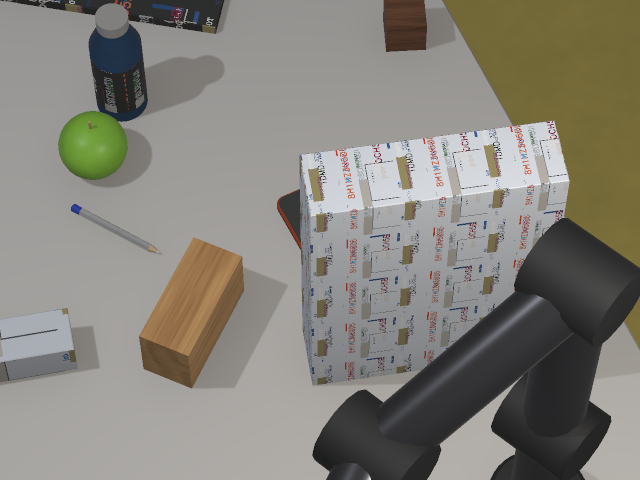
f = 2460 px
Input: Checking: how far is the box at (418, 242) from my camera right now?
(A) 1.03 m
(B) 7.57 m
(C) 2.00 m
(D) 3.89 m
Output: C
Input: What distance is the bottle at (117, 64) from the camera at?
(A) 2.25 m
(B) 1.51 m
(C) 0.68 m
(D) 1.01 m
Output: A
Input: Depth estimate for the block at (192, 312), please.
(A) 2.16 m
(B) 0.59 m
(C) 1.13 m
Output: A
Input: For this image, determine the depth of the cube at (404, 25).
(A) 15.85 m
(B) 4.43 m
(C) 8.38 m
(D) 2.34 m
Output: D
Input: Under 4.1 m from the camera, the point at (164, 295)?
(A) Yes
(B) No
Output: A
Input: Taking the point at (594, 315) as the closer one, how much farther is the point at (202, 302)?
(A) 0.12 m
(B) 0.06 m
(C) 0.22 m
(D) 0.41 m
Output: D
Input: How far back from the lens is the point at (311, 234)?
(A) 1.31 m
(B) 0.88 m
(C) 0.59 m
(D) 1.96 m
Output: D
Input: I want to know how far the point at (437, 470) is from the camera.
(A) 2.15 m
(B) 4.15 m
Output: A
